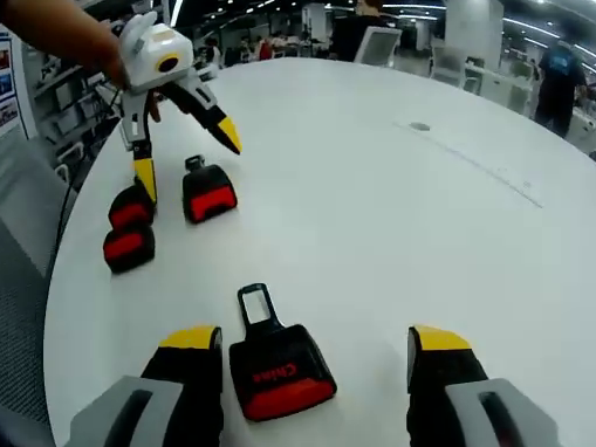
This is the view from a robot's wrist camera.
- Say the depth of point x=406, y=241.
- 7.9 in
- Kindly provide the distance between point x=333, y=221 and point x=507, y=203.
- 8.8 in
- What depth would a depth sensor at the camera report for point x=198, y=282?
- 7.4 in
